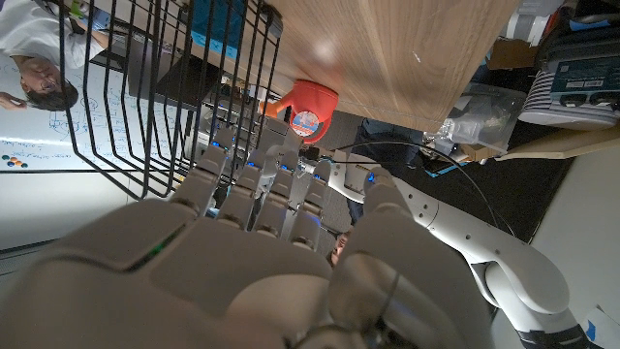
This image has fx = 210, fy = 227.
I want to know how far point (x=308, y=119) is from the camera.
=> Somewhere near 55.2 centimeters.
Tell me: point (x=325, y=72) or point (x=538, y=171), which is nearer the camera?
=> I'd say point (x=325, y=72).
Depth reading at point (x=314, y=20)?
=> Around 25.8 centimeters.
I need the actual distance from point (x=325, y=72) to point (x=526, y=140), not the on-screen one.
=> Estimated: 139.9 centimeters.
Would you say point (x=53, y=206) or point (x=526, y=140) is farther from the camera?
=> Point (x=53, y=206), by depth.
